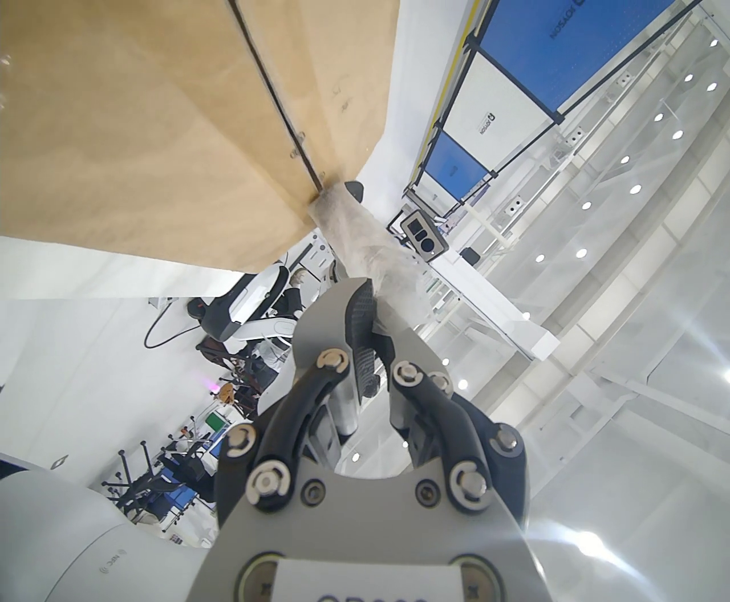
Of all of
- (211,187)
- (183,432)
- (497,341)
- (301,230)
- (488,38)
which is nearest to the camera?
(211,187)

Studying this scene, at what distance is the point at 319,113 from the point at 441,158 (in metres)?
4.25

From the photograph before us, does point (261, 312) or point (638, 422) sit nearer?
point (261, 312)

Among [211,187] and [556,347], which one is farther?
[556,347]

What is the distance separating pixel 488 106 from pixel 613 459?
471.0 centimetres

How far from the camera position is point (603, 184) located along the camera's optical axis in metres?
5.30

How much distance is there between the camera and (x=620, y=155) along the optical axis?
5.23 m

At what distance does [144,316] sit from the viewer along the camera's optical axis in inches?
63.36

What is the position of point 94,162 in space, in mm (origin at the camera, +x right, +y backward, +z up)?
(-109, -99, 55)

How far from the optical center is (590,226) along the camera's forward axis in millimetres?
5175

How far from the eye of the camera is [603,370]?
419.1 centimetres

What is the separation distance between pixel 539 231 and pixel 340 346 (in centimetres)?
713.6

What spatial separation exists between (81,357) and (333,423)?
80.50 inches

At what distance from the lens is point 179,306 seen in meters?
1.89

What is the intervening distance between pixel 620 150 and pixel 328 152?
25.648 feet

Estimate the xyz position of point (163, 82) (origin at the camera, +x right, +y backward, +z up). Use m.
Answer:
(-0.080, -0.097, 0.084)

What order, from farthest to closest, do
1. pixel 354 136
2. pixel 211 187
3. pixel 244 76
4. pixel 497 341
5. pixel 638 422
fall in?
pixel 497 341, pixel 638 422, pixel 354 136, pixel 211 187, pixel 244 76

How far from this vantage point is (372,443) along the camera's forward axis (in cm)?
640.5

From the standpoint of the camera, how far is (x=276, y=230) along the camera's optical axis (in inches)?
11.06

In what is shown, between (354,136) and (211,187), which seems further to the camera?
(354,136)

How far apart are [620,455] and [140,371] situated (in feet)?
18.31

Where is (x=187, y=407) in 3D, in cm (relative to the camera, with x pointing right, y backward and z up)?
(-268.1, -386.2, -155.6)

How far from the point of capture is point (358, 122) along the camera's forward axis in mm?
249
